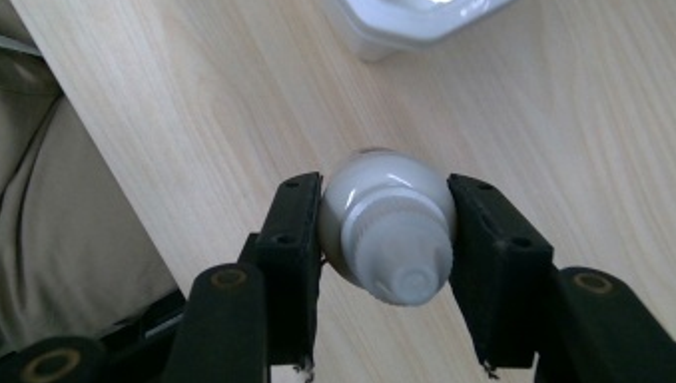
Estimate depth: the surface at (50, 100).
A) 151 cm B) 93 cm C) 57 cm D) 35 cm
D) 35 cm
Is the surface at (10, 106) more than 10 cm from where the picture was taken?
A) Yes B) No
A) Yes
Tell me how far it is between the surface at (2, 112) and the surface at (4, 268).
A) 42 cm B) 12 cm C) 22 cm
B) 12 cm
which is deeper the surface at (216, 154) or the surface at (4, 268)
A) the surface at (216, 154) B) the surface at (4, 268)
B) the surface at (4, 268)
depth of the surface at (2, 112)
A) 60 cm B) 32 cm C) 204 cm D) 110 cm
B) 32 cm
